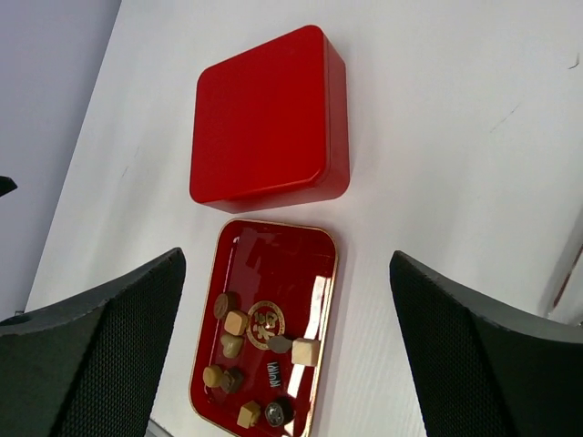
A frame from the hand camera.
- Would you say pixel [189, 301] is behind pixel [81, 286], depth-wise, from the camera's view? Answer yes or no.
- No.
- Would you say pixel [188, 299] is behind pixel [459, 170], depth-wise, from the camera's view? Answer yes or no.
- Yes.
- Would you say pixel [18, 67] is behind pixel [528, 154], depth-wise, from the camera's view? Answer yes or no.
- Yes.
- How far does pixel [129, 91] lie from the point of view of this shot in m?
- 0.668m.
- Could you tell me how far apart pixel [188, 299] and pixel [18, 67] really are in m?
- 0.556m.
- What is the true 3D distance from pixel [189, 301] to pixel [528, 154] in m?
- 0.424m.
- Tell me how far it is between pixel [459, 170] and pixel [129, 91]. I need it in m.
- 0.603m.
